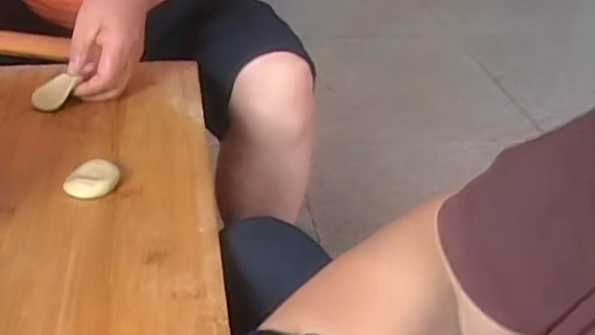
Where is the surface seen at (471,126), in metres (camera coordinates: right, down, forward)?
(0.383, -0.093, 1.529)

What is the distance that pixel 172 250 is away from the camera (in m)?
0.493

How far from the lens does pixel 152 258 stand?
48.6 centimetres

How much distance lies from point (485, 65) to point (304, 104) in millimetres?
1176

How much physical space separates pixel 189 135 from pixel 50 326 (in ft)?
0.856

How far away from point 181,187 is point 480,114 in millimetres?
1140

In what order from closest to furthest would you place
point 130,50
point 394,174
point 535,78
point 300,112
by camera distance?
point 130,50
point 300,112
point 394,174
point 535,78

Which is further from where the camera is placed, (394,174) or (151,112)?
(394,174)

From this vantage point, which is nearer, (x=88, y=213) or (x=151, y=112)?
(x=88, y=213)

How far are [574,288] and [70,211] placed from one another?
0.382m

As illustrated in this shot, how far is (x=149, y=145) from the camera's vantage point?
61.3 centimetres

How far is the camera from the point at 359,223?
127.2cm

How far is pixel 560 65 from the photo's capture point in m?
1.831

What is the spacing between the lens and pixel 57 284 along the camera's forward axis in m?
0.455

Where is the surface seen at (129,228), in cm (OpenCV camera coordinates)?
(-13.7, 5.0, 51.6)

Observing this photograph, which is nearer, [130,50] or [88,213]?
[88,213]

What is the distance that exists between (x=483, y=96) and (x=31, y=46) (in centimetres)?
121.0

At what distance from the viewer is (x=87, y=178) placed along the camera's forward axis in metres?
0.542

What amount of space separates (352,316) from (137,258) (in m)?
0.220

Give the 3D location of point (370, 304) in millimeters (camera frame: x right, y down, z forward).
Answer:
(34, 66, 326)

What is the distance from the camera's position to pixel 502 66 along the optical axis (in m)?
1.811

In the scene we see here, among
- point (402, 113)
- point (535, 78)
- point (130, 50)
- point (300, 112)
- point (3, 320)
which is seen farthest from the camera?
point (535, 78)

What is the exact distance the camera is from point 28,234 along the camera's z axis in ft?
1.613
